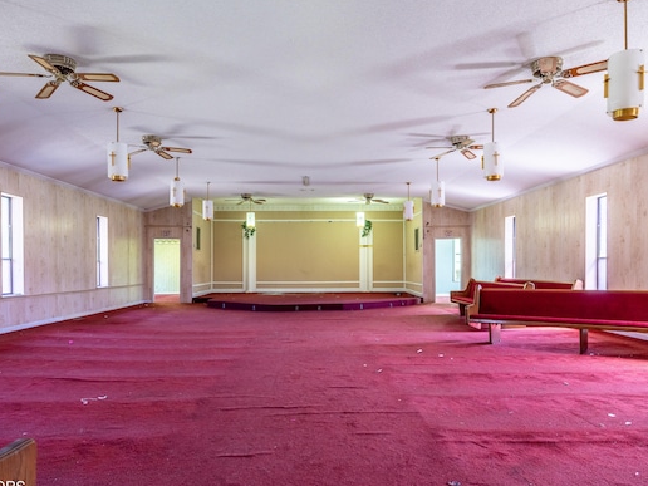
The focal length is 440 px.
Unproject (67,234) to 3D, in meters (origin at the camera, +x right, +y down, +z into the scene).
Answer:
(-5.75, -0.20, 9.67)

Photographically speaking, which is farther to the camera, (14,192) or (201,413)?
(14,192)

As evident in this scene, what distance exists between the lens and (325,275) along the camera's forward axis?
16.3 metres

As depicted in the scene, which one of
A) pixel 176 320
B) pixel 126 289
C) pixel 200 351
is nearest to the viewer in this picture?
pixel 200 351

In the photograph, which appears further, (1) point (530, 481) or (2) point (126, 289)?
(2) point (126, 289)

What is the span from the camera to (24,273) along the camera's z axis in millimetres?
8158

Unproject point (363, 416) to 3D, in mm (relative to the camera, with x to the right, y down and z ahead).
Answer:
(313, 1376, 3480)

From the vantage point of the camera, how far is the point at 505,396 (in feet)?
13.2

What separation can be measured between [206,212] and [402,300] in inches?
243

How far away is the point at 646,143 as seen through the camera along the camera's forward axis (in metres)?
6.86

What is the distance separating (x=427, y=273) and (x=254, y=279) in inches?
246

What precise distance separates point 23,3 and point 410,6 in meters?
3.11

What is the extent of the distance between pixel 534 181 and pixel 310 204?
314 inches

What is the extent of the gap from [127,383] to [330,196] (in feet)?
32.9

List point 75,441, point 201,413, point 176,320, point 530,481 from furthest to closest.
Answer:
point 176,320 → point 201,413 → point 75,441 → point 530,481

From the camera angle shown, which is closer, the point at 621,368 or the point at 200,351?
the point at 621,368

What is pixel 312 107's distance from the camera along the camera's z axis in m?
5.94

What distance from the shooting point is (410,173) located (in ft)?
34.6

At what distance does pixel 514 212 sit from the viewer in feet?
38.6

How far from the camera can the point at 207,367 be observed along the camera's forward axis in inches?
204

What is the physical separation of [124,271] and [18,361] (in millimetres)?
7388

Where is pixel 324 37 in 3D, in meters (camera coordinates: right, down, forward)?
(0.00, -1.92, 4.09)

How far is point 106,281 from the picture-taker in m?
11.6
